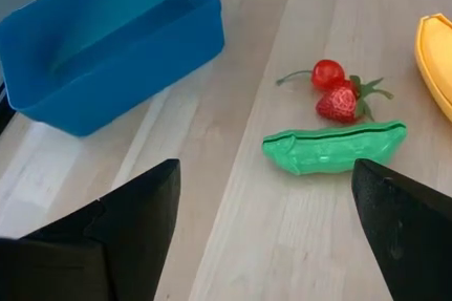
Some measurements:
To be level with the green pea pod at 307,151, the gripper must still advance one hundred six millimetres.
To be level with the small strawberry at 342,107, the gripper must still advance one hundred thirty millimetres.
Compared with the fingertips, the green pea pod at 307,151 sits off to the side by thirty-nine millimetres right.
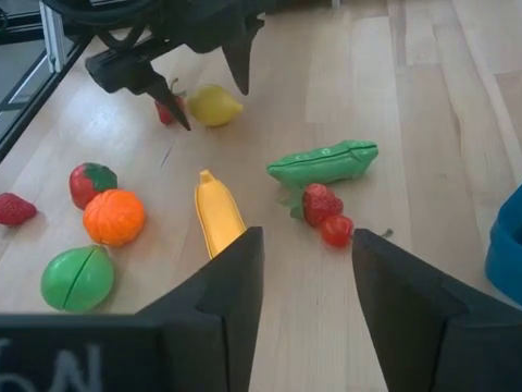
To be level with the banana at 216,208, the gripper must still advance one hundred sixty-seven millimetres.
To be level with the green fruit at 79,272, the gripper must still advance one hundred twenty-nine millimetres.
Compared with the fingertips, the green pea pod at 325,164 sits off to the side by thirty-three millimetres right.
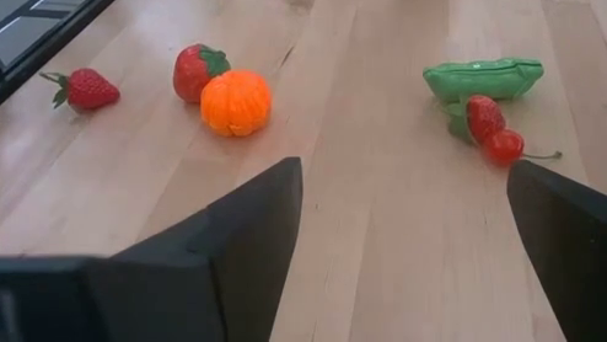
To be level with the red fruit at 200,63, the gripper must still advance two hundred eleven millimetres.
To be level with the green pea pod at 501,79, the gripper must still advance two hundred one millimetres.
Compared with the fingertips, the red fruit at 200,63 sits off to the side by one hundred thirty-eight millimetres left.
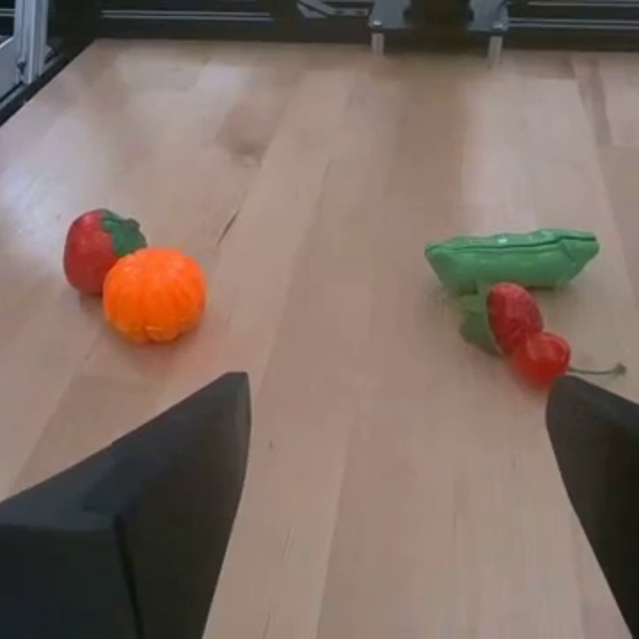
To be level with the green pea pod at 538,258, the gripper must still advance two hundred one millimetres.
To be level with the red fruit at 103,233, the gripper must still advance two hundred twelve millimetres.
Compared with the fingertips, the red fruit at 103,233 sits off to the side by one hundred thirty-eight millimetres left.
